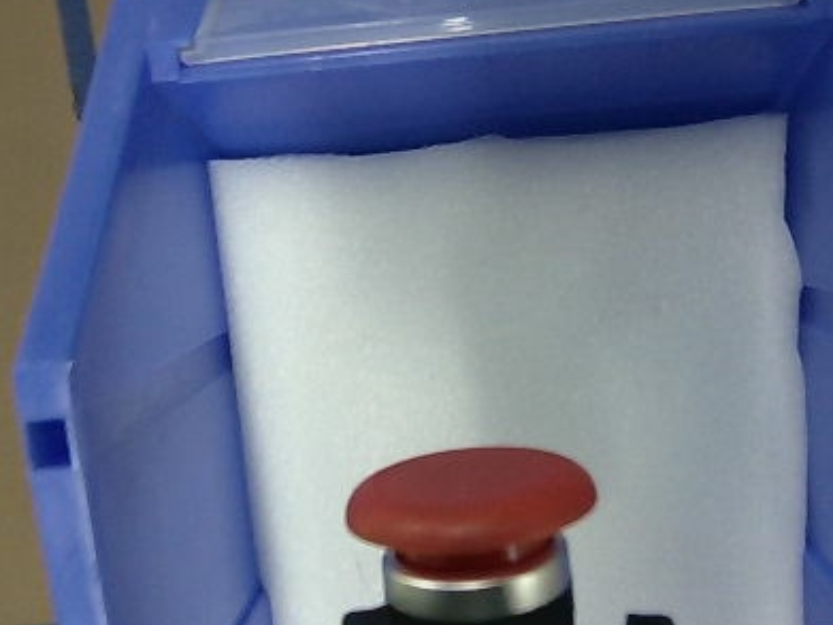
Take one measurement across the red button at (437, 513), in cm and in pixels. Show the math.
Actual span: about 3.7 cm
Edge pixels: (347, 518), (590, 506)
Span in pixels = sqrt((590 - 347)^2 + (518 - 506)^2) = 243 px
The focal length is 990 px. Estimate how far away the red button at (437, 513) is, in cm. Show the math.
Distance from the camera = focal length * actual span / span in pixels = 990 * 3.7 / 243 = 15.1 cm
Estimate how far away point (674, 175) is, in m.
0.290
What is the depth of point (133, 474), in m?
0.226
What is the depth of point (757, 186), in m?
0.289
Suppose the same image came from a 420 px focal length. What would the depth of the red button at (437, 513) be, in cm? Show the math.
Distance from the camera = focal length * actual span / span in pixels = 420 * 3.7 / 243 = 6.4 cm
